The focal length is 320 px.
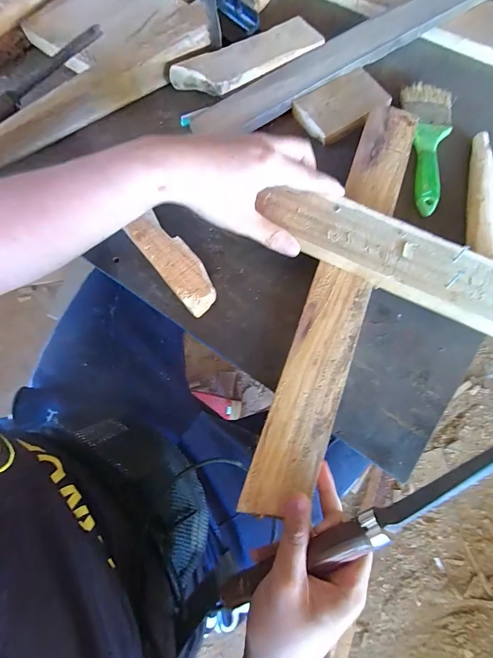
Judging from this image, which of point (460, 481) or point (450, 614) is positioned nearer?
point (460, 481)

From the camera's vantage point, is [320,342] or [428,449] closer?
[320,342]

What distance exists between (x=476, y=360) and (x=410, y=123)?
3.068 feet

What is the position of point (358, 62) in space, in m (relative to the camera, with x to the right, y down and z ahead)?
(0.149, -0.344, 0.431)

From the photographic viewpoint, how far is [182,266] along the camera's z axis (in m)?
0.353

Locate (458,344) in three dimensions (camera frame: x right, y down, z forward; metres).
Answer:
(0.225, 0.018, 0.322)

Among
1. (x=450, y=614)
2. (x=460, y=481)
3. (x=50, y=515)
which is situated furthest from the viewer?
(x=450, y=614)

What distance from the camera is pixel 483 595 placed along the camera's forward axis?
799mm

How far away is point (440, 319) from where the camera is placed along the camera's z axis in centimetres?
33.4

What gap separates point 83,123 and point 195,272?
26.4 centimetres

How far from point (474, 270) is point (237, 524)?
1.334ft

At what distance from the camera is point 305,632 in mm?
210

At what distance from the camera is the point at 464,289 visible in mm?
296

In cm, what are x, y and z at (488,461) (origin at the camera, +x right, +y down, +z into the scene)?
(16.4, 9.0, 19.9)

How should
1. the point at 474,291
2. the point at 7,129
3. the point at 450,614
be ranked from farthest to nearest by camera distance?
the point at 450,614 → the point at 7,129 → the point at 474,291

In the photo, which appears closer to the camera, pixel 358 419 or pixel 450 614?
pixel 358 419

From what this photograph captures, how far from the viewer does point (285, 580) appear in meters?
0.222

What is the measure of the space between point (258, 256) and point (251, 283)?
3.6 cm

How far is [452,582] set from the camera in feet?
2.675

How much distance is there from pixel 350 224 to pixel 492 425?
1.030m

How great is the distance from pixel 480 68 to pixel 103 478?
67.8 cm

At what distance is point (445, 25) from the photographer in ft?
1.473

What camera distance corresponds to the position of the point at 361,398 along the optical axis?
316mm
